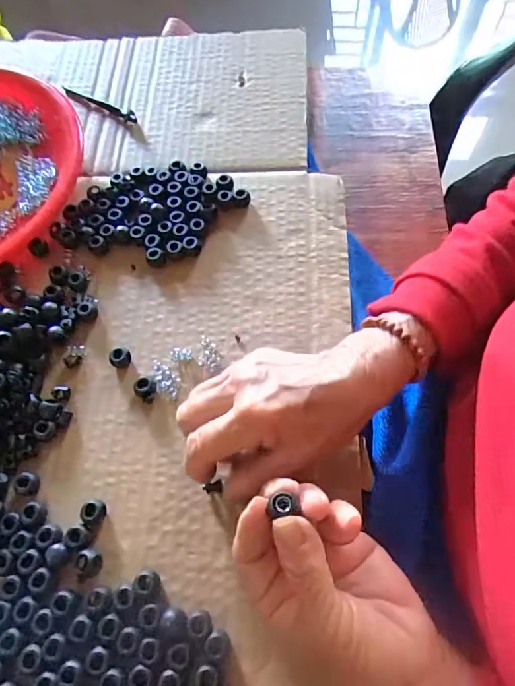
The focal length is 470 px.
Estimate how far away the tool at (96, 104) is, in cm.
45.9
